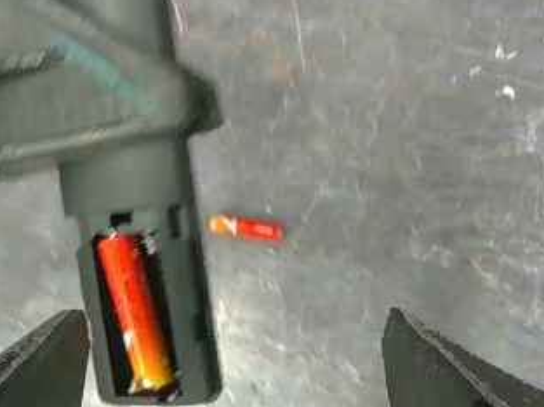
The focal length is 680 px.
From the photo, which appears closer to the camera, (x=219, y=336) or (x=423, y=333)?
(x=423, y=333)

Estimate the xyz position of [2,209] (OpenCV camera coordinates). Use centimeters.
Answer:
(-18.2, 0.4, 45.0)

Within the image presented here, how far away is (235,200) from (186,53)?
10.8 centimetres

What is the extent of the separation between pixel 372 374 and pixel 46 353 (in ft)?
0.952

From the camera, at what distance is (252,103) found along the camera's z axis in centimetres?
43.4

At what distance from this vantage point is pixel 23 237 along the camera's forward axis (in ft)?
1.452

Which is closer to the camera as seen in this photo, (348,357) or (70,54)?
(70,54)

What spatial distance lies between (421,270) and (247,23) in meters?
0.194

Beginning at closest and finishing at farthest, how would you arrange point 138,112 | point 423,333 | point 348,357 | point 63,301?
point 423,333 → point 138,112 → point 348,357 → point 63,301

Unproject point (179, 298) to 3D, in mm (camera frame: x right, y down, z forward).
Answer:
(-25, 25, 179)

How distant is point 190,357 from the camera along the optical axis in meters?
0.180

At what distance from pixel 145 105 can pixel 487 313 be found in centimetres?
27.2

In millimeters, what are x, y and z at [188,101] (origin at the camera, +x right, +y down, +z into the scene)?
(-20, -25, 166)

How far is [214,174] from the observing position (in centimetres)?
42.7

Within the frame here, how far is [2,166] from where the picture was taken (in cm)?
17.4

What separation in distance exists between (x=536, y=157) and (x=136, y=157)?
0.931 feet

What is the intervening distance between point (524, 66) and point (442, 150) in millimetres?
68

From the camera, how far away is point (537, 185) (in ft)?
1.274

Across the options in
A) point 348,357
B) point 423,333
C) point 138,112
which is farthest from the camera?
point 348,357

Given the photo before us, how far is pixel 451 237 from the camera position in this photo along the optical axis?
1.281 ft

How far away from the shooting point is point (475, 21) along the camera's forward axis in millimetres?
419

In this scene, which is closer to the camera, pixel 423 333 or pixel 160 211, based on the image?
pixel 423 333

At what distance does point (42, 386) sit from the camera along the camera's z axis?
111 mm
